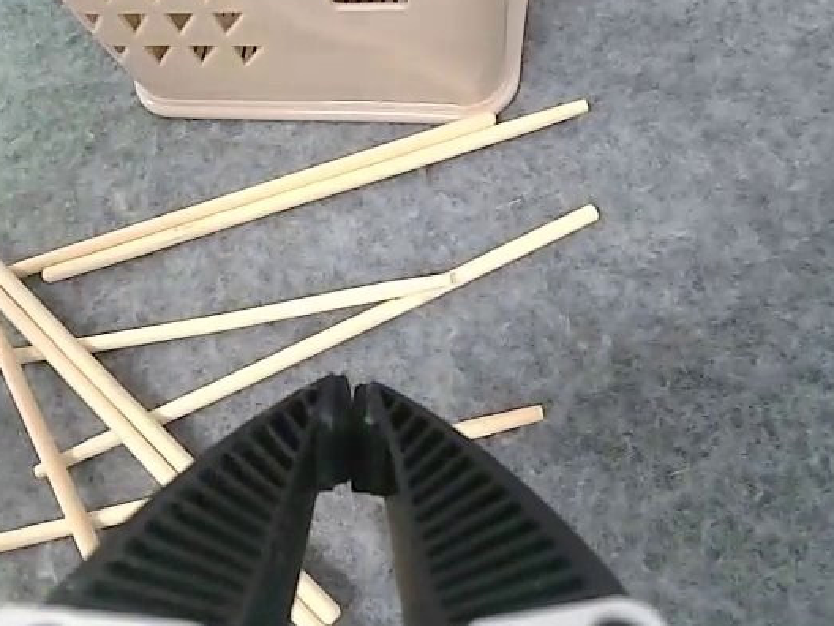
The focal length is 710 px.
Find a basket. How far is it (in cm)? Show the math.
Pixel: (285, 30)
Edges: (75, 13), (525, 13)
Span in the image = 525 - 75 = 450 px
Physical span ≈ 14.7 cm
Depth = focal length * physical span / span in the image = 710 * 14.7 / 450 = 23.2 cm
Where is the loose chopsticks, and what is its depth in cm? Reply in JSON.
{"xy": [269, 315], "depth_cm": 23.0}
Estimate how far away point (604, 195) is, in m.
0.228
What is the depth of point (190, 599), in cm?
8.1
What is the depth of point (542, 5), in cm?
25.7
